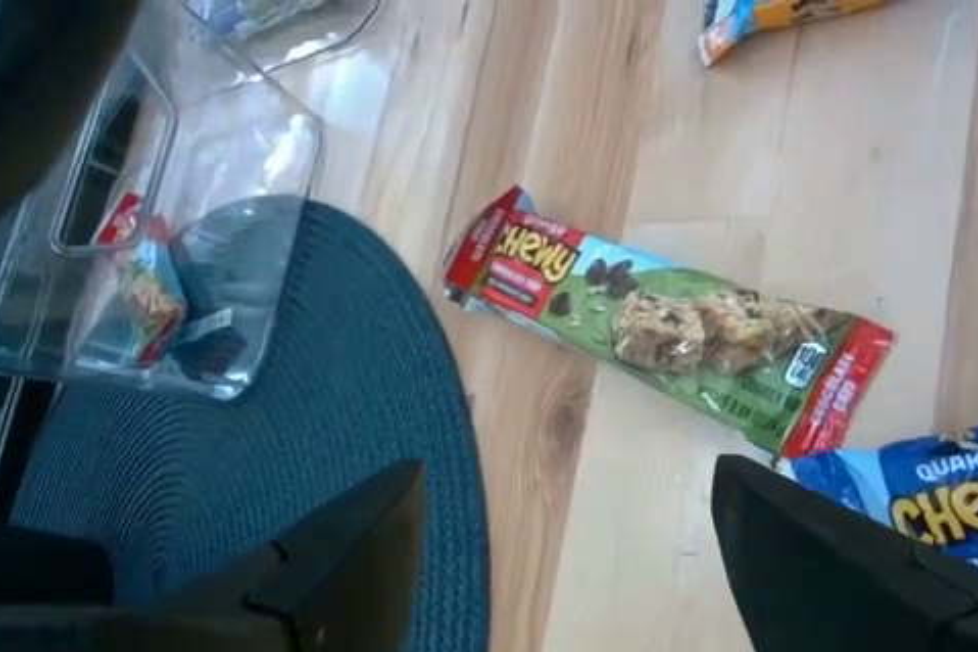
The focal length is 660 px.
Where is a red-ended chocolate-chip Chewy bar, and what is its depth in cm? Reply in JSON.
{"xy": [674, 326], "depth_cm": 17.2}
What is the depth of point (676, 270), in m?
0.178
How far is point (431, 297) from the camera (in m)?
0.249
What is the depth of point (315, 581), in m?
0.065
